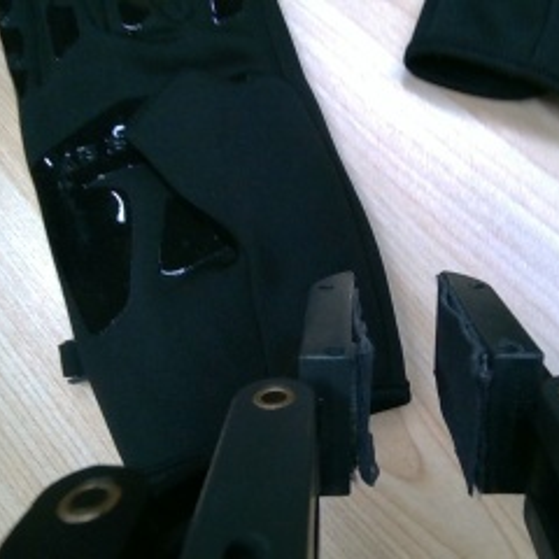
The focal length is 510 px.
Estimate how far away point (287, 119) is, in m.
0.170
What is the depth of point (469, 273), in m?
0.163
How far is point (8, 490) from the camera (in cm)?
14.9
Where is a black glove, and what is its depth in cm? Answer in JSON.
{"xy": [203, 215], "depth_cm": 16.0}
